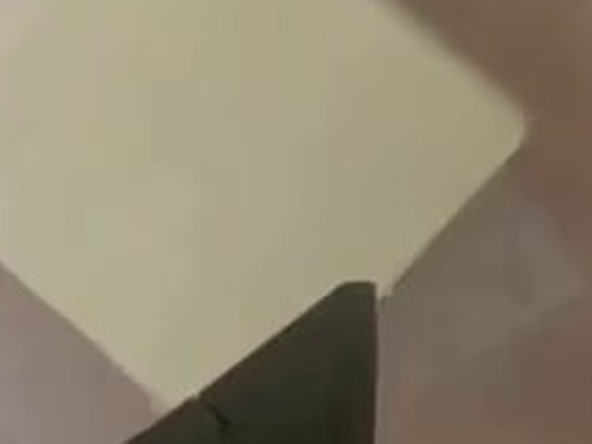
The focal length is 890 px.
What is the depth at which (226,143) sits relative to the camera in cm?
14.9

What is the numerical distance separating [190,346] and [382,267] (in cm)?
3.7

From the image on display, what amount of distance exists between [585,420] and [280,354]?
105mm

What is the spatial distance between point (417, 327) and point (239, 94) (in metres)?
0.056

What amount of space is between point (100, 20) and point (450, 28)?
58 millimetres

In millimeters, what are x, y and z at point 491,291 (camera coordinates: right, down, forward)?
(37, 13, 164)

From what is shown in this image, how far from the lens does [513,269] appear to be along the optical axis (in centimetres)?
16.2

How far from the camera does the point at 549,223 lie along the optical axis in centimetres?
15.8

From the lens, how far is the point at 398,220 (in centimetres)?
14.4

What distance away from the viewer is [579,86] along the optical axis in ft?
0.494

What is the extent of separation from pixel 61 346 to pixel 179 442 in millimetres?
124

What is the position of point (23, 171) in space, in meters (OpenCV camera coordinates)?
(-0.044, -0.009, 0.158)

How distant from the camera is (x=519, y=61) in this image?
152 millimetres

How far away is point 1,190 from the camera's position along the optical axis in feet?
0.525

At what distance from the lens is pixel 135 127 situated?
15.3cm

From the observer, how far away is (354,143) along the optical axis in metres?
0.143

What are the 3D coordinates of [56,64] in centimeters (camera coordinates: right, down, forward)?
(-3.8, -2.6, 15.2)

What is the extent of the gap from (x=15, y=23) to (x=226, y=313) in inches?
2.28
